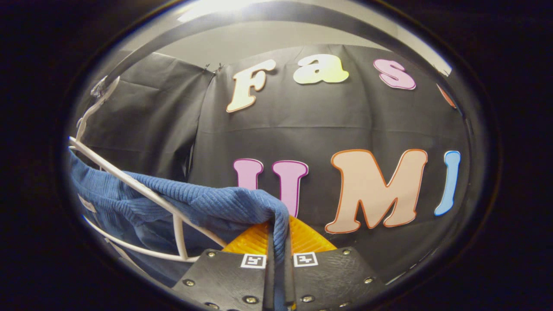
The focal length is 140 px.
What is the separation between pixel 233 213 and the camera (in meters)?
0.105

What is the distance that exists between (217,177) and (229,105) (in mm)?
440

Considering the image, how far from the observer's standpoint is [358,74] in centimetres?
40.9

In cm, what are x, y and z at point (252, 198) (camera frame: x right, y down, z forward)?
(-2.1, 3.7, 10.9)

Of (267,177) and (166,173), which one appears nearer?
(267,177)

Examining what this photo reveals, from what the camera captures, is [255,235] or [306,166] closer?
[255,235]

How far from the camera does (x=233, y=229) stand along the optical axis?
0.118m

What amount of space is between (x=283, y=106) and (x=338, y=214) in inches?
19.96

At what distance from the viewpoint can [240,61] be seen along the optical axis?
29.23 inches

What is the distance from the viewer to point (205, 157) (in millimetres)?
675

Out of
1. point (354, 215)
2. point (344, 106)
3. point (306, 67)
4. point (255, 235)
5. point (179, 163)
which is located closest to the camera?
point (255, 235)

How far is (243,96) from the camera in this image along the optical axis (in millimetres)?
641

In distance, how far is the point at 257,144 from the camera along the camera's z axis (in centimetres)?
54.5

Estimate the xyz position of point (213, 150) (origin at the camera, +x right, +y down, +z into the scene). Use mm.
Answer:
(-329, -47, 654)

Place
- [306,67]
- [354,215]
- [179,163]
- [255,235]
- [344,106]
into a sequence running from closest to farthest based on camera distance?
1. [255,235]
2. [354,215]
3. [344,106]
4. [306,67]
5. [179,163]

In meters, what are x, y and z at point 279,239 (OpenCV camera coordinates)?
(0.002, 0.074, 0.093)

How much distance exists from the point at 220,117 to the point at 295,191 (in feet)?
1.920

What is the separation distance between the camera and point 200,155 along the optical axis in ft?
2.286

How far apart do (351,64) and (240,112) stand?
1.998ft

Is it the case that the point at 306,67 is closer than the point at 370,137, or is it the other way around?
the point at 370,137

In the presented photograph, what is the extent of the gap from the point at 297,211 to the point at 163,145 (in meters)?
0.766

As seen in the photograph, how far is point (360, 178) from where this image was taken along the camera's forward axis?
35.4 centimetres
